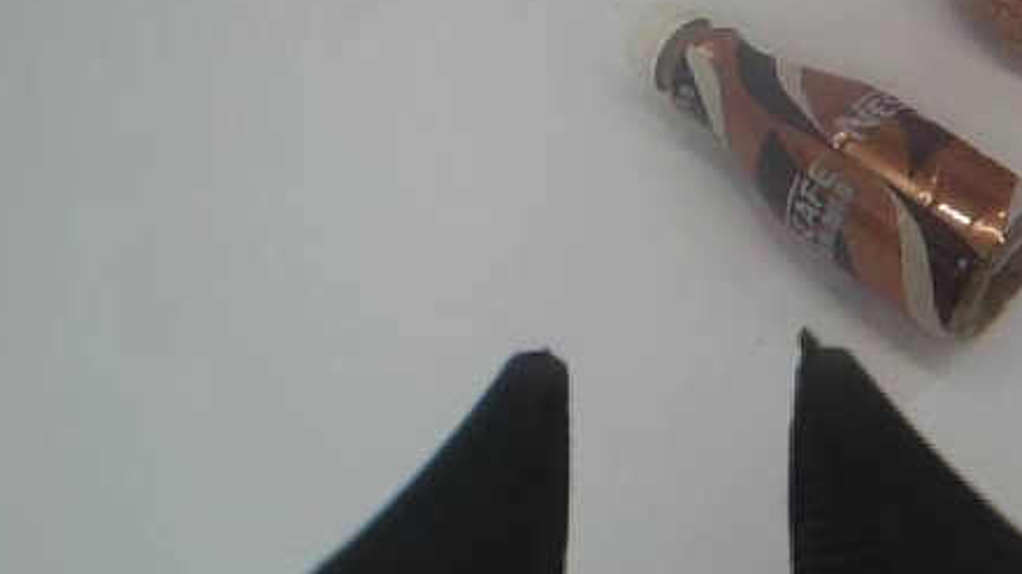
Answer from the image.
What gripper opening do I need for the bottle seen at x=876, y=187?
5.6 cm.
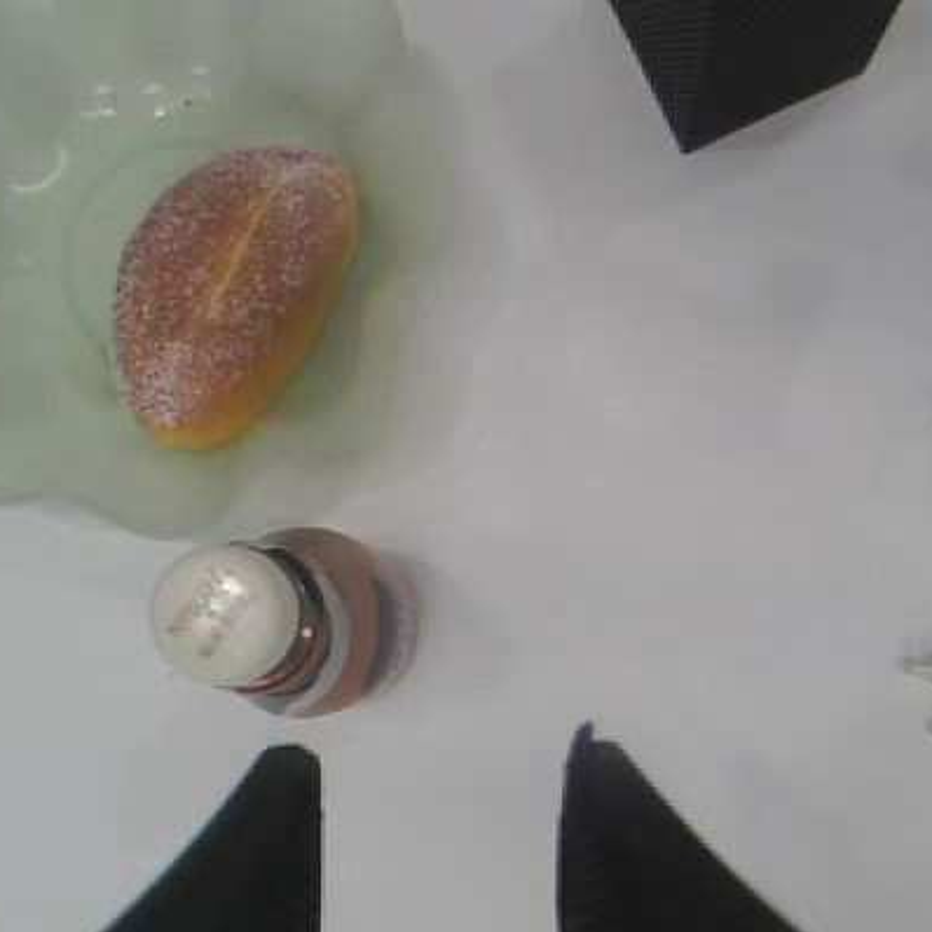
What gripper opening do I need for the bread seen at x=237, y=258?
6.9 cm.
